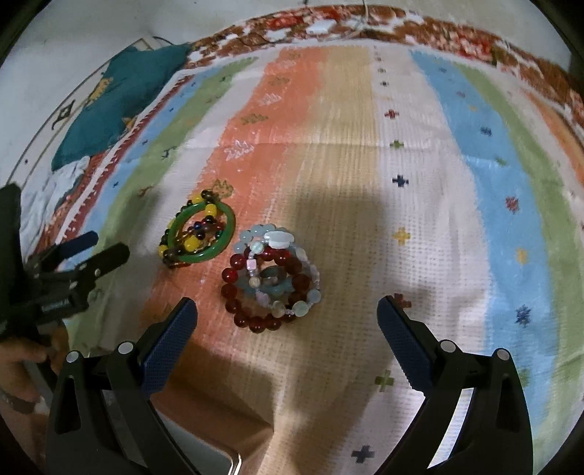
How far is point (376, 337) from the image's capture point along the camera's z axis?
0.464 feet

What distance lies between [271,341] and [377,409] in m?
0.095

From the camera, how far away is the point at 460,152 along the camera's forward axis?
0.195 meters

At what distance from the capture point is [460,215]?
16.5cm

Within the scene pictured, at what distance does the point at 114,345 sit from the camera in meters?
0.174

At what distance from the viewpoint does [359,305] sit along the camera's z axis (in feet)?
0.513

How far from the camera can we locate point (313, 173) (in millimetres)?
225

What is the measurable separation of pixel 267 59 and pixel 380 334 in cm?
58.8

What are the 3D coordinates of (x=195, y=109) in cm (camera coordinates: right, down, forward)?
(-19.6, -26.2, 37.6)

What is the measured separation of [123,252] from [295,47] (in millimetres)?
601

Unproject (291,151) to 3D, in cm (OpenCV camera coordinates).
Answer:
(-0.1, -9.8, 24.6)

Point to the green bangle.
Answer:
[203, 238]

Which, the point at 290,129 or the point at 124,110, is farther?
the point at 124,110

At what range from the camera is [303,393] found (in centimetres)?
13.4

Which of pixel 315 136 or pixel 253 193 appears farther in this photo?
pixel 315 136

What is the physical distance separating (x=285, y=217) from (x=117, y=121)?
597mm

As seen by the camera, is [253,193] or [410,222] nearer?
[410,222]

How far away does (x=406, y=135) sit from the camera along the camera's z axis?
222 mm
